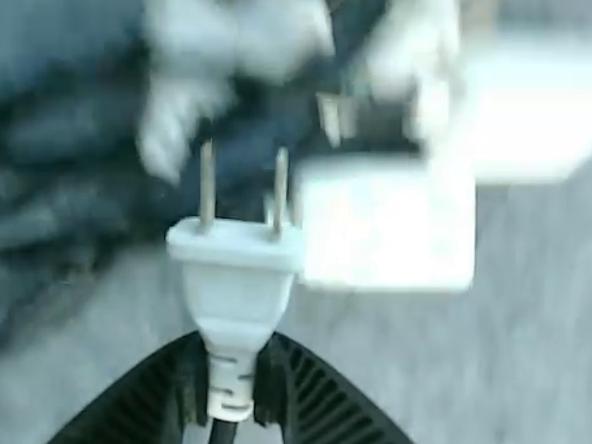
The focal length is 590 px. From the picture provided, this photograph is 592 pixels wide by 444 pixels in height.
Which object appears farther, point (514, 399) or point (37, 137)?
point (514, 399)

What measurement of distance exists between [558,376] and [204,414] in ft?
0.422

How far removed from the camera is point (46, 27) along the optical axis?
155 millimetres

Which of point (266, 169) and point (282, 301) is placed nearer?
point (282, 301)

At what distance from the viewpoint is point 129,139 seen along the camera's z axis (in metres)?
0.162

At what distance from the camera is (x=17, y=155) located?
15.7cm

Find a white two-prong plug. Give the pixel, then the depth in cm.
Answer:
(232, 271), 11.9 cm

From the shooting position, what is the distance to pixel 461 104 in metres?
0.149

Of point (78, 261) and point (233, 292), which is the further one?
point (78, 261)

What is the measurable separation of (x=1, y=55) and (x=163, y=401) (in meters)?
0.105

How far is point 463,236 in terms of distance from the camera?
0.521ft

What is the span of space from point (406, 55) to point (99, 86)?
8.1 cm

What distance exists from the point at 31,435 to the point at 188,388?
0.079 metres

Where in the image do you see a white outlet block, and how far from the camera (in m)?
(387, 224), 0.156 m

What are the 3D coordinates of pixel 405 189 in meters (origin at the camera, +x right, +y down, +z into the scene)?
(0.029, -0.009, 0.156)

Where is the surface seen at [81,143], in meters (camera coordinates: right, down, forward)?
(-0.059, -0.021, 0.160)

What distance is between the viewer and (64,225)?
6.32 inches

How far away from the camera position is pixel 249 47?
152mm

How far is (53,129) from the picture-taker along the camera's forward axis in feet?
0.518
